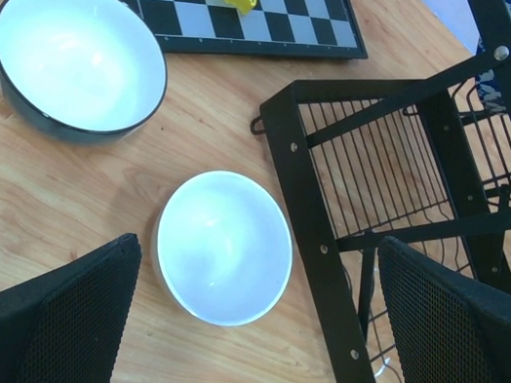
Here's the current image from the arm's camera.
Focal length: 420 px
Counting only the direction the gripper points, the white bowl @ (x=221, y=237) is ahead of the jaw tips by 12 cm.
Relative to my fingers, the white bowl @ (x=221, y=237) is on my left.
